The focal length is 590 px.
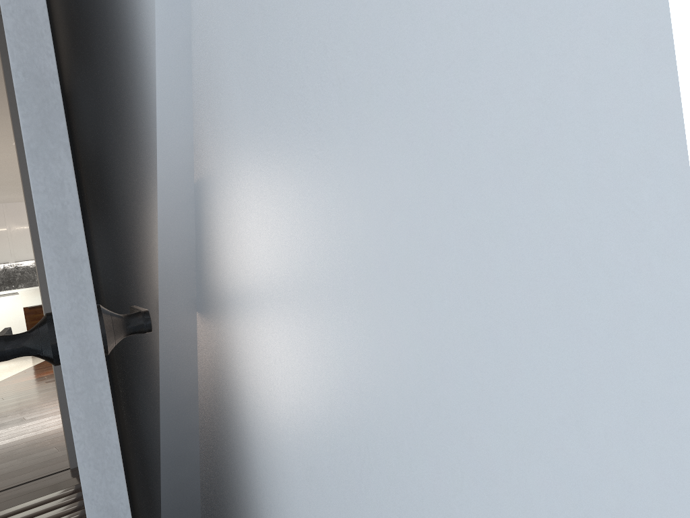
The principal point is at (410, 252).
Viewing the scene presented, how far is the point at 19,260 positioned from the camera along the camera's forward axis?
10289 mm

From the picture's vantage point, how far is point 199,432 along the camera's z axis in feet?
3.39

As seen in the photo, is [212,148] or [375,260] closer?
[375,260]

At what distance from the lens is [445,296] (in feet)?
0.98

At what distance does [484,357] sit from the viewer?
28 centimetres

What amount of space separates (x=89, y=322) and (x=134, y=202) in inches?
12.4

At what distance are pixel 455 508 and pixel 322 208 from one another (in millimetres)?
213

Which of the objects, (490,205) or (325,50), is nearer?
(490,205)

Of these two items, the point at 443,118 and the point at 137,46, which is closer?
the point at 443,118

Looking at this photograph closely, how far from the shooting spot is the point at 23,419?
4641 mm

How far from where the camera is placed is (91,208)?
129 centimetres

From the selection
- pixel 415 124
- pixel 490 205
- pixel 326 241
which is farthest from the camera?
pixel 326 241

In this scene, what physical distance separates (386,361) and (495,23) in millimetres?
210

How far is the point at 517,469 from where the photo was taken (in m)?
0.27

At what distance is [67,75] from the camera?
51.5 inches

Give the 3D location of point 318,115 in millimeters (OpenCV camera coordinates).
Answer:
(-62, -93, 401)

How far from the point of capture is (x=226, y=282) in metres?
0.70

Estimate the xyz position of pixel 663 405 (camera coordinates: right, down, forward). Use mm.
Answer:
(83, 50, 195)

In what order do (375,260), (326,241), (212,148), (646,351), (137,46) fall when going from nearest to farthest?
(646,351) < (375,260) < (326,241) < (212,148) < (137,46)

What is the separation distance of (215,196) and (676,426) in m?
0.59

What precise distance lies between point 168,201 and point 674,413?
70 centimetres

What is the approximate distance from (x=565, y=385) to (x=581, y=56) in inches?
4.9

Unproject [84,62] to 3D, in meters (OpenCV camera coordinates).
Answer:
(-0.59, -0.35, 1.08)
